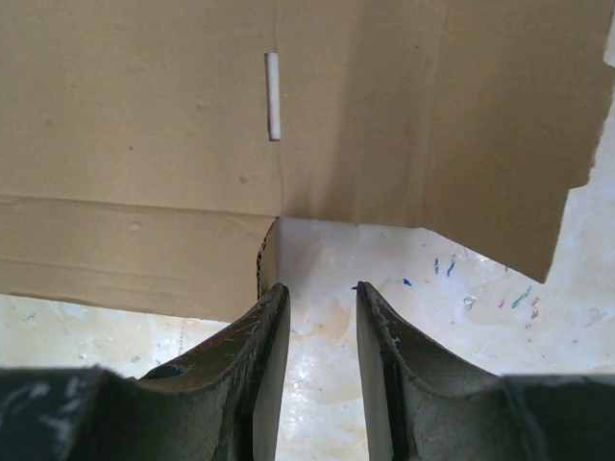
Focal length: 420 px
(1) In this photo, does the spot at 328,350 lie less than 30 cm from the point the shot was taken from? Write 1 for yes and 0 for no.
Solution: 1
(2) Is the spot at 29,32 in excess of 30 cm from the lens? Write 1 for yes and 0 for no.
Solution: 0
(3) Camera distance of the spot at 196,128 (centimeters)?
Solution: 15.9
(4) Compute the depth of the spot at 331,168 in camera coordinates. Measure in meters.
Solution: 0.152
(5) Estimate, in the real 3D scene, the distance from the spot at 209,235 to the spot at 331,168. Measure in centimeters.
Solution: 6.0
